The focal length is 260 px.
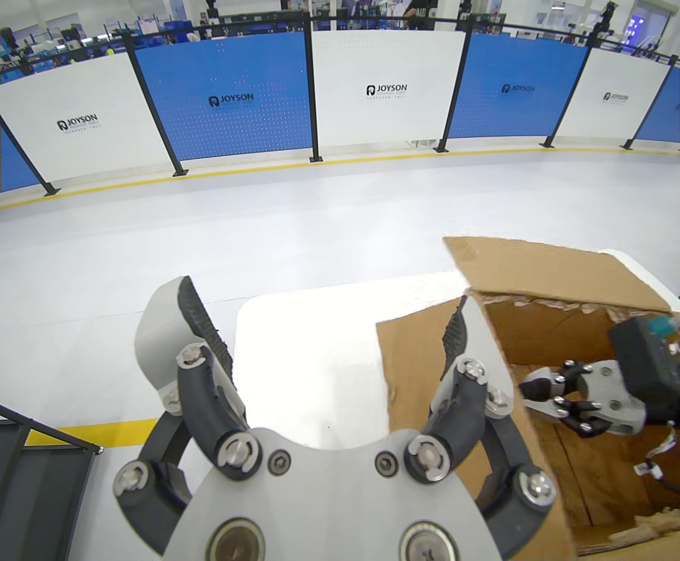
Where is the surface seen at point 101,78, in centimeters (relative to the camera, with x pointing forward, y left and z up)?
(193.1, 193.1, 174.9)

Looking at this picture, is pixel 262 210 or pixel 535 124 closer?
pixel 262 210

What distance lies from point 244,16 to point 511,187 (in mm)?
4200

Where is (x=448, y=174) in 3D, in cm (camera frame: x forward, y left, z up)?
(245.3, -116.7, 108.7)

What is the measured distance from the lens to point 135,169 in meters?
2.514

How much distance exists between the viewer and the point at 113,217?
6.767 ft

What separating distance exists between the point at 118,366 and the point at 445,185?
2707 millimetres

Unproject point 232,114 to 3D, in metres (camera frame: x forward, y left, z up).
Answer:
(2.310, 0.904, 1.597)

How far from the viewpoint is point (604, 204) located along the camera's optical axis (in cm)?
206.5

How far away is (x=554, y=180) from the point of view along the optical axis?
2347 mm

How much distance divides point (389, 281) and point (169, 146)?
111.48 inches

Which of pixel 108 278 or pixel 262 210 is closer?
pixel 108 278

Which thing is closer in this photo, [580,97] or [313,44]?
[313,44]

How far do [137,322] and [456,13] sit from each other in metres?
3.693

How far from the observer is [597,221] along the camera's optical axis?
74.78 inches

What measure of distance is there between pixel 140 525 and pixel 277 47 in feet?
9.358

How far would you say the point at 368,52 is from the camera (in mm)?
2129

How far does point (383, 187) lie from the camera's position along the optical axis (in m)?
2.285

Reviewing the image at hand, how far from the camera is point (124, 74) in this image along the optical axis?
1.948 m

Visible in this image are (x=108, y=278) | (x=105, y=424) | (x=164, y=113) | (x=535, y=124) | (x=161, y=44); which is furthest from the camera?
(x=535, y=124)

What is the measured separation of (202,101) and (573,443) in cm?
304.0

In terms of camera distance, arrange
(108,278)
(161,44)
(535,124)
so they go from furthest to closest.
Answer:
(535,124) > (161,44) > (108,278)

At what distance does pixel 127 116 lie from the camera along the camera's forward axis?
7.108 ft
